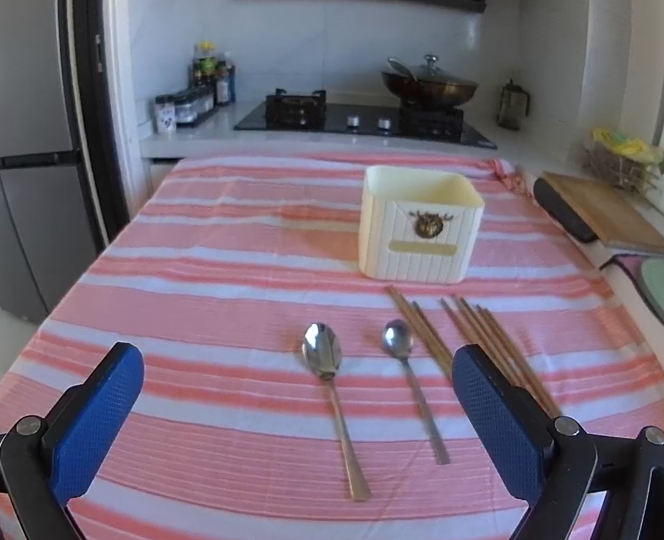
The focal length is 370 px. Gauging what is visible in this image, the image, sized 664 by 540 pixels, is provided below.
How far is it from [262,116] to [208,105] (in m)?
0.197

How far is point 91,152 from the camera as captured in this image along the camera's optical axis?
0.797m

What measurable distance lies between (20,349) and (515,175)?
1937 mm

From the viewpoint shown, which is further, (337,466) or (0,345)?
(0,345)

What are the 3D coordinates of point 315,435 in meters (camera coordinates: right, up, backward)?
(-0.012, -0.155, -0.320)

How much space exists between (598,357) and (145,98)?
115.4 centimetres

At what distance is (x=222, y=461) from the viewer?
286 millimetres

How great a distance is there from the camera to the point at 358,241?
600 mm

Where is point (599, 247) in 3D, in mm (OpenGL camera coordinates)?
(489, 29, -538)

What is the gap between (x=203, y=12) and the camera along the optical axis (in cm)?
111.0

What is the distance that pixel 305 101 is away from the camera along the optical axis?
3.519 ft

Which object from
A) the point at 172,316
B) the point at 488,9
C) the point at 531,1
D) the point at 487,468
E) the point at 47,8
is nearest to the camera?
the point at 487,468

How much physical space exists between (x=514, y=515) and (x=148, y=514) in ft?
1.028

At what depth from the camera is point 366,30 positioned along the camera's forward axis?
1.169 meters

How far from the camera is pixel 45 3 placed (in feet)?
1.797

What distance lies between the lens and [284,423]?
32.8 cm

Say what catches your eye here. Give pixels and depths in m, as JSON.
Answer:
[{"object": "striped pink-and-white woven cloth", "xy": [240, 301], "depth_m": 0.467}, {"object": "ribbed cream plastic holder", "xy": [419, 229], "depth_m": 0.470}]

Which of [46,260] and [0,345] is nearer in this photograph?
[46,260]
